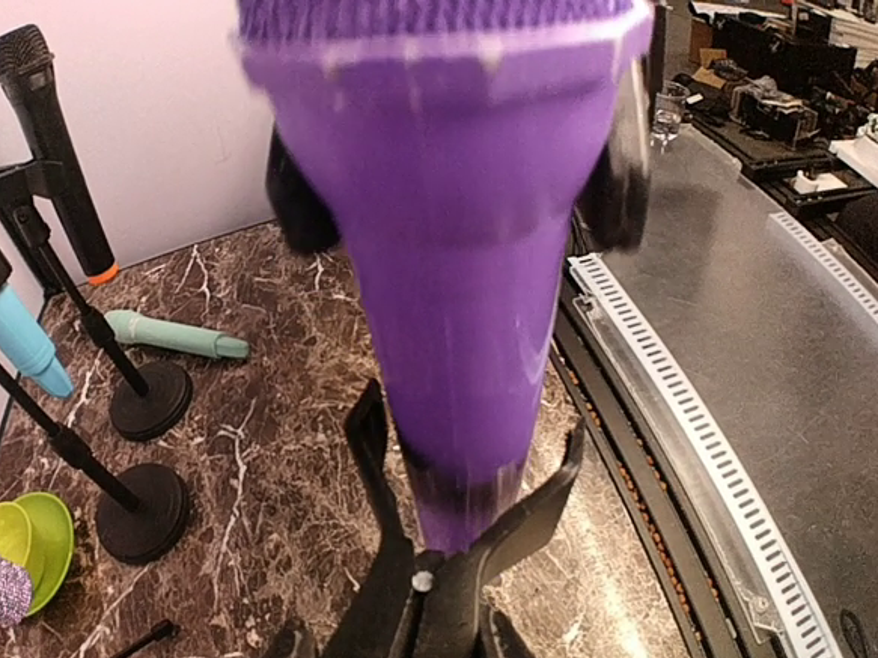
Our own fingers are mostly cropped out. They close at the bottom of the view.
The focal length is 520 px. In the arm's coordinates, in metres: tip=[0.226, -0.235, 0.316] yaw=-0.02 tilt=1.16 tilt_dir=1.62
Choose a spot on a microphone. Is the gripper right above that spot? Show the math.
Microphone: pixel (23, 56)
Where the gripper would land: (396, 637)
Gap right in the image: about -0.254 m
Gap up in the image: about 0.327 m
Image right, in the arm's axes = (cos(yaw), sin(yaw)) = (cos(-0.02), sin(-0.02)) = (1.000, -0.020)
Image up, in the arm's axes = (-sin(yaw), cos(yaw)) = (0.020, 1.000)
Move = gap right * image right + gap up * image up = -0.254 * (1.000, -0.020) + 0.327 * (0.020, 1.000) = (-0.247, 0.332) m
New position = tip + move = (0.226, -0.235) + (-0.247, 0.332) = (-0.021, 0.097) m
Distance to move = sqrt((-0.247)^2 + 0.332^2) = 0.414 m
Lined up (within 0.02 m)? 0.414 >= 0.02, so no
